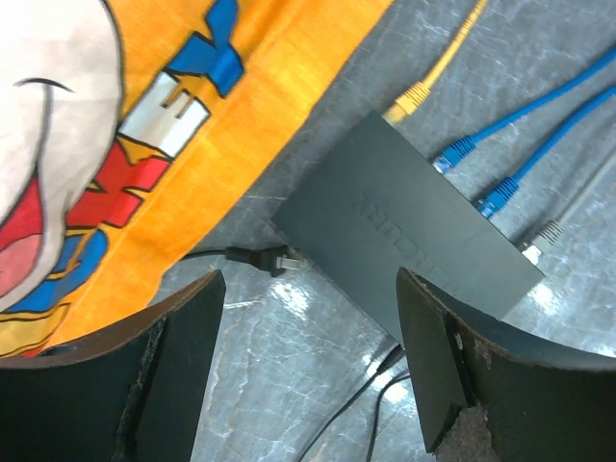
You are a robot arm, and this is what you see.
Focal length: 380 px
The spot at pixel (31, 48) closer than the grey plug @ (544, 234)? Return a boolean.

True

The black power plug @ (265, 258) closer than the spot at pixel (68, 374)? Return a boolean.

False

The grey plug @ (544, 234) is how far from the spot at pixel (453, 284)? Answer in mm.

72 millimetres

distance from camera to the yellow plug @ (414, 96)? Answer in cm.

25.3 centimetres

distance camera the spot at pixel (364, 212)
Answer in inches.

9.8 inches

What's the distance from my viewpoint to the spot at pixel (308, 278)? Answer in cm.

27.8 centimetres

